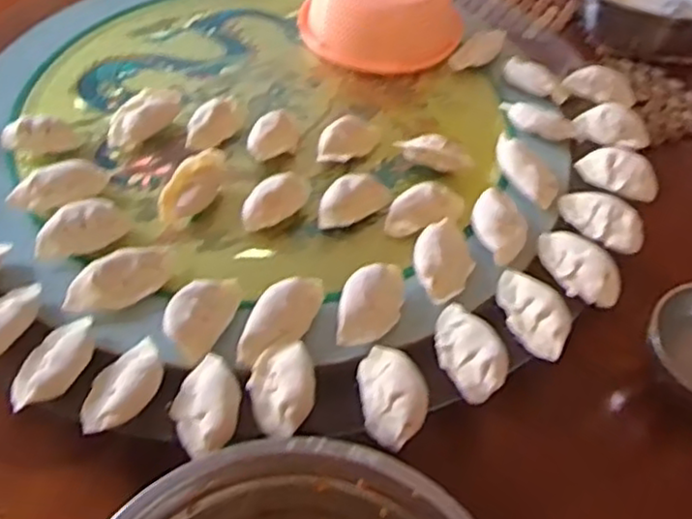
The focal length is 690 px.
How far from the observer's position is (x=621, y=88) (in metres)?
0.679

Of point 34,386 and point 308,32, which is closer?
point 34,386

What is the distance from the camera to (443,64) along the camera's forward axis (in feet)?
2.335

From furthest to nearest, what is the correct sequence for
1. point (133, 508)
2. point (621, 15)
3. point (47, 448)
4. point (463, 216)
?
point (621, 15)
point (463, 216)
point (47, 448)
point (133, 508)

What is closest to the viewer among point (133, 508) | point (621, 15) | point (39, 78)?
point (133, 508)

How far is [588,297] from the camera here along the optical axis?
52.0cm

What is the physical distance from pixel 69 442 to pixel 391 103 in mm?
412

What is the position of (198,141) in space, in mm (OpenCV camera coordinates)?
(-130, -104, 611)

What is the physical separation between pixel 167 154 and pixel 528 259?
1.050 feet

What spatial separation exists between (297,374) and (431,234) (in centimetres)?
15.9

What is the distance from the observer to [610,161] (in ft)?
1.967

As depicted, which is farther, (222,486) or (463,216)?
(463,216)

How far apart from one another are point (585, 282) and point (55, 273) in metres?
0.397

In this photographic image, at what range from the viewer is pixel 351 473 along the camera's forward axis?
1.345 feet

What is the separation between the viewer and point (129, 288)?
502 millimetres

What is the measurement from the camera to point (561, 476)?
510 mm

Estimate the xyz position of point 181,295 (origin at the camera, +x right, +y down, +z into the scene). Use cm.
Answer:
(-11.4, 2.5, 48.1)

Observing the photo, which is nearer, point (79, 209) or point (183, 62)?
point (79, 209)

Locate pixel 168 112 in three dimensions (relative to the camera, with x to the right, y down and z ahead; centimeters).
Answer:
(-15.8, -13.1, 61.8)

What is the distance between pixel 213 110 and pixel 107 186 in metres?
0.115

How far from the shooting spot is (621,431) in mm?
515

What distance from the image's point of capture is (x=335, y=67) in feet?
2.306

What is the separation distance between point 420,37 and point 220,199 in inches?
10.86
